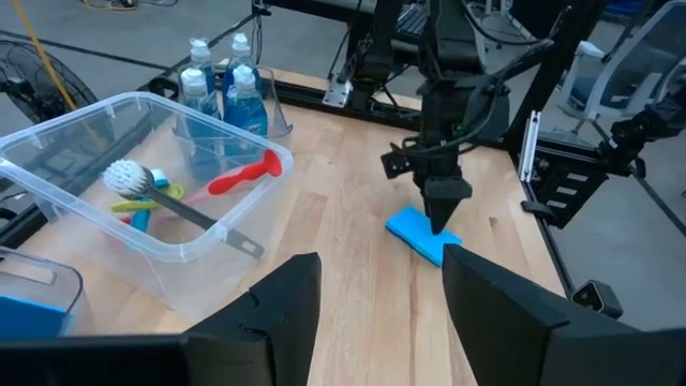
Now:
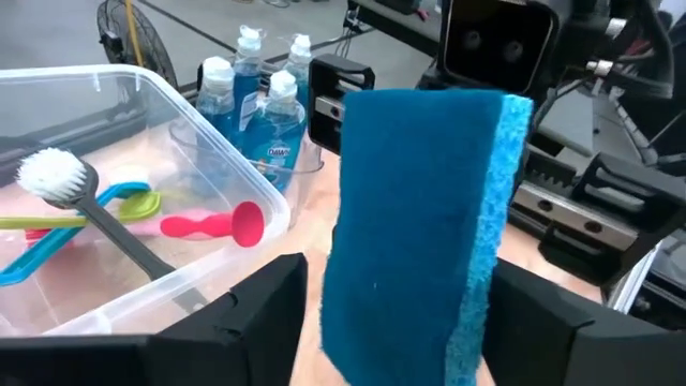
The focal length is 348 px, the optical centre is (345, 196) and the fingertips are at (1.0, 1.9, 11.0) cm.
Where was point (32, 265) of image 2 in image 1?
[141, 231]
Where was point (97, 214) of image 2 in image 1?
[160, 198]
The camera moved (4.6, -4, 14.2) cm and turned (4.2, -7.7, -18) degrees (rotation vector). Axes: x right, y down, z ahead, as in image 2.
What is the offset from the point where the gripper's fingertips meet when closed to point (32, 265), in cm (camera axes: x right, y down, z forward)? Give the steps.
Match in image 1: (141, 231)
Lens distortion: small
Without the rotation = (141, 231) rotated by (-4.2, 7.7, 18) degrees = (194, 199)
Shift in x = 194 − 32 = 162 px
Pixels from centre = 194 − 345 = -151 px
Depth = (focal length × move right − pixels from centre × move ahead) ÷ shift = (348 × 4.6 − (-151) × 14.2) ÷ 162 = (1600.8 − (-2144.2)) ÷ 162 = 3745 ÷ 162 = 23.1 cm
Right of the camera ≈ -21.1 cm
Down from the camera ≈ 4.7 cm
Offset = (right, down, depth) − fingertips = (-21.1, 4.7, 23.1) − (1.0, 1.9, 11.0) = (-22.1, 2.8, 12.1) cm
Would closing now pinch that exact spot? no
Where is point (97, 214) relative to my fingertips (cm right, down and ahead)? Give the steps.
Match in image 1: (160, 198)
Lens distortion: small
Without the rotation = (160, 198) rotated by (-4.2, 7.7, 18) degrees = (220, 175)
Shift in x = 220 − 97 = 123 px
Pixels from centre = 220 − 345 = -125 px
Depth = (focal length × move right − pixels from centre × move ahead) ÷ shift = (348 × 4.6 − (-125) × 14.2) ÷ 123 = (1600.8 − (-1775)) ÷ 123 = 3375.8 ÷ 123 = 27.4 cm
Right of the camera ≈ -19.8 cm
Down from the camera ≈ 1.5 cm
Offset = (right, down, depth) − fingertips = (-19.8, 1.5, 27.4) − (1.0, 1.9, 11.0) = (-20.8, -0.4, 16.4) cm
Would closing now pinch that exact spot? no
